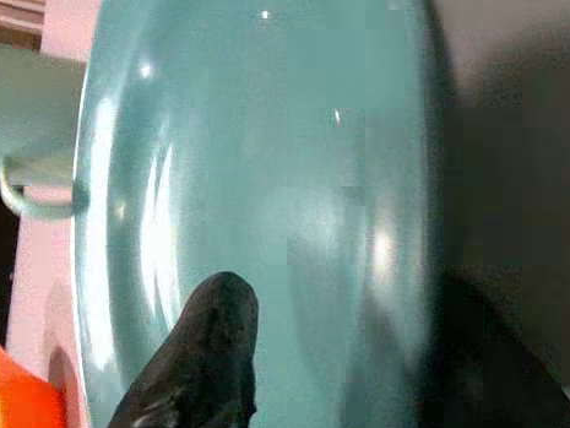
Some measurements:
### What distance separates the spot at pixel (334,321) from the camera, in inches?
It's about 4.6 in away.

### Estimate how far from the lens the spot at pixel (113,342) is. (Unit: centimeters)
Close to 21.9 cm.

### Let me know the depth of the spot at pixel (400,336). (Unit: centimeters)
Close to 7.4 cm.

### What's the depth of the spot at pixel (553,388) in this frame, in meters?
I'd estimate 0.064 m.

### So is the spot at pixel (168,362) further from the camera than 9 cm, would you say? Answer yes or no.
no

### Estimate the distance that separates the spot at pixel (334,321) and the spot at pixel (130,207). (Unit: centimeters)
Close to 13.7 cm.

